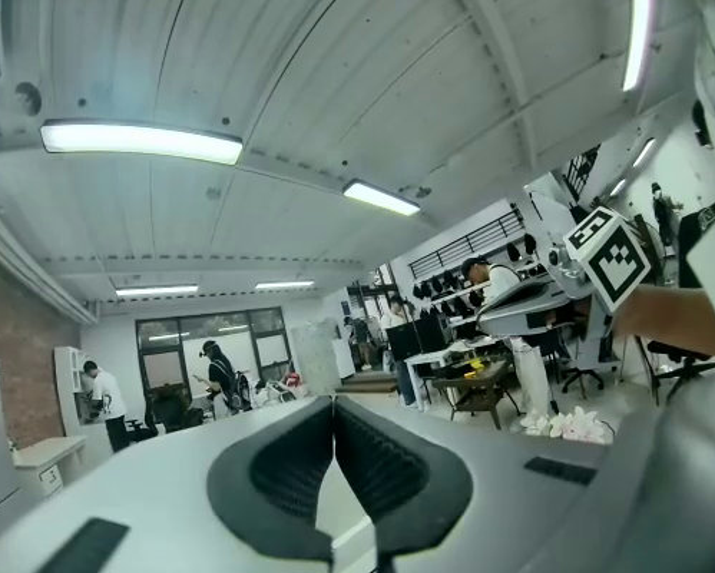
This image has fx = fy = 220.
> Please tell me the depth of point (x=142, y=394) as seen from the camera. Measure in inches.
104.7 in
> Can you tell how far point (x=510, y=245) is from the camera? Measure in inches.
106.5 in
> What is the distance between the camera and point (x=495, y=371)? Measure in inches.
64.2 in
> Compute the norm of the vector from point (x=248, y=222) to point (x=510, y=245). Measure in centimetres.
346.7 cm
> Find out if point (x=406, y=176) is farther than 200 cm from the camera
yes
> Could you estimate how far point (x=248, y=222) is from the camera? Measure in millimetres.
2401 mm
